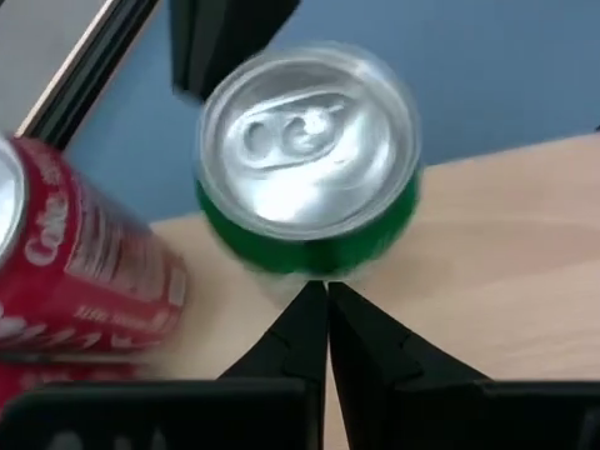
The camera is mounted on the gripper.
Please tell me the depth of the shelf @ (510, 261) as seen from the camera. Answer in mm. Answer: 211 mm
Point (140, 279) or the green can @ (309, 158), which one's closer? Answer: the green can @ (309, 158)
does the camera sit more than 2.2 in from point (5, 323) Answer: yes
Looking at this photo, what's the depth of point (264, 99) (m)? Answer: 0.099 m
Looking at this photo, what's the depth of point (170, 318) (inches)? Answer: 7.3 in
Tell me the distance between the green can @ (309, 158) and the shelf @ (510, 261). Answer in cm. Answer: 16.1 cm
